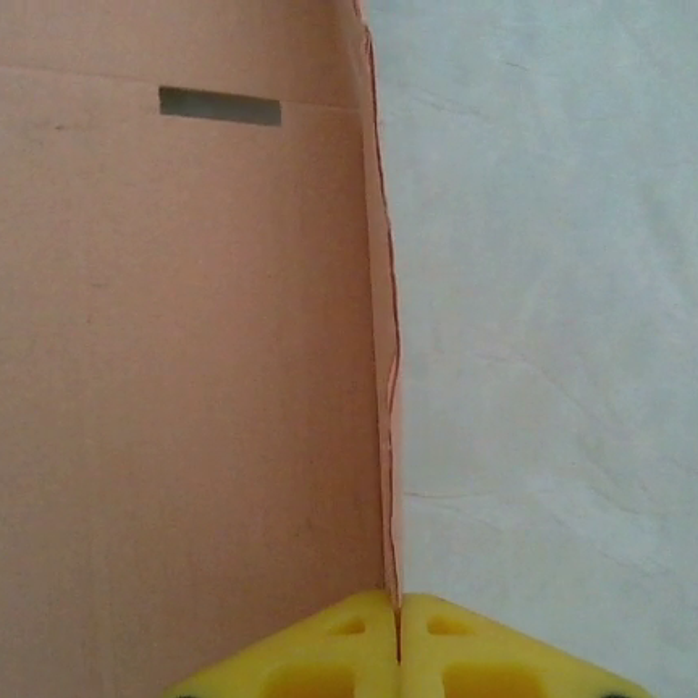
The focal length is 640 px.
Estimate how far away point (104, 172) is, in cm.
10.5
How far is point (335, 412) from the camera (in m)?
0.12
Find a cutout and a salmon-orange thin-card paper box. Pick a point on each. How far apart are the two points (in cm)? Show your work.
Cutout: at (189, 104), depth ≈ 11.1 cm
Salmon-orange thin-card paper box: at (139, 346), depth ≈ 10.8 cm
Gap in the image plane ≈ 4.4 cm
Depth gap = 11.1 − 10.8 = 0.3 cm
Distance = √(gap in the image plane² + depth gap²) = √(4.4² + 0.3²) = 4.4 cm
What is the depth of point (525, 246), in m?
0.15
